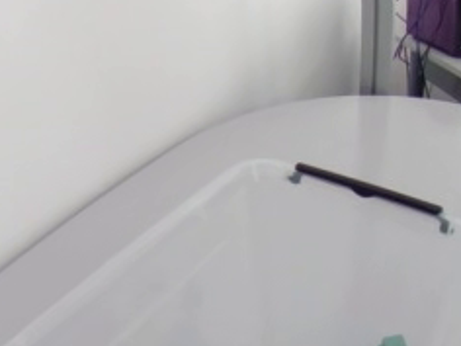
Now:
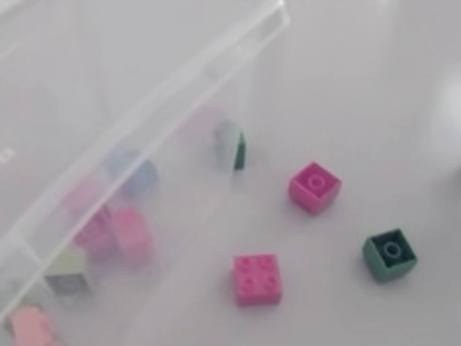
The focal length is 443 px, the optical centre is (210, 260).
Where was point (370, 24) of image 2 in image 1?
out of view
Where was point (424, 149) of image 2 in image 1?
out of view
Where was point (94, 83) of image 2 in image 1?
[259, 292]
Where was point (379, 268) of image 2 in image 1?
out of view
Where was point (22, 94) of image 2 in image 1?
[197, 314]
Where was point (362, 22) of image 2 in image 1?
out of view
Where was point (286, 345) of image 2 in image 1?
out of view
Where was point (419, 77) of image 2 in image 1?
out of view
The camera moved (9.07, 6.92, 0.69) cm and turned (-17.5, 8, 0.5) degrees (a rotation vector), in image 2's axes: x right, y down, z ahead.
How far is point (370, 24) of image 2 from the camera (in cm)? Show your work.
In image 1: out of view, so can't triangulate
Depth ≈ 53.6 cm
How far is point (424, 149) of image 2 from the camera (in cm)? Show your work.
In image 1: out of view, so can't triangulate
Depth ≈ 40.3 cm
